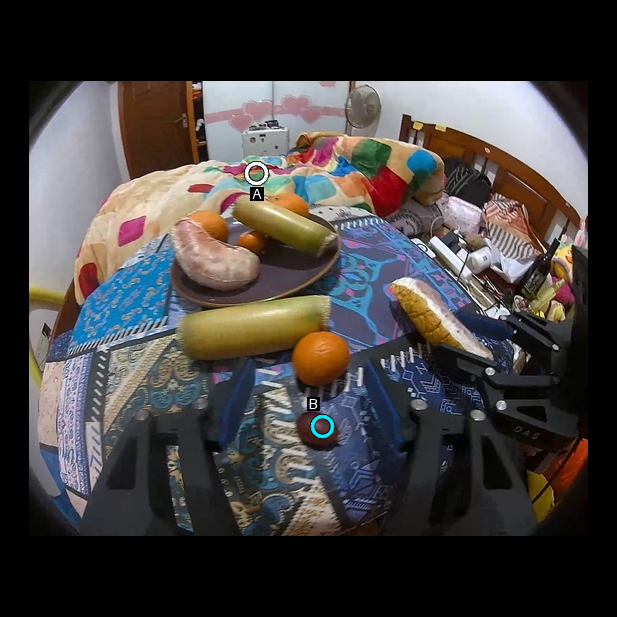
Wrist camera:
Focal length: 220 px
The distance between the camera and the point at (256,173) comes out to 59.6 cm.
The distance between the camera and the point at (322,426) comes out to 10.7 cm.
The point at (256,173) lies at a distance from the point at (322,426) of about 72.6 cm.
